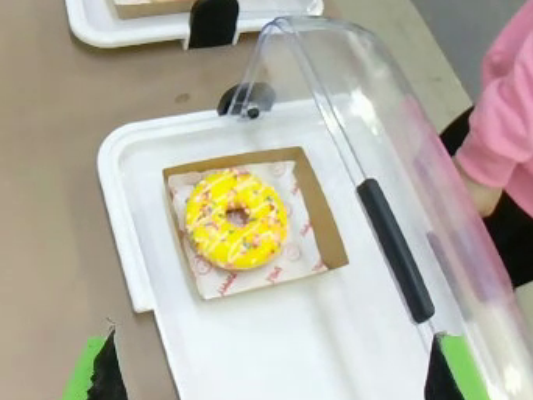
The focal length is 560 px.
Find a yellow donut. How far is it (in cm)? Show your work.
Position in the image: (236, 215)
Endpoints: (186, 219), (285, 219)
Apparent span = 285 - 186 = 99 px
Actual span: about 9.0 cm
Depth = focal length * actual span / apparent span = 560 * 9.0 / 99 = 50.9 cm
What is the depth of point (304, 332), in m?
0.494
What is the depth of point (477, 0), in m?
2.375
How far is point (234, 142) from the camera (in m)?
0.558
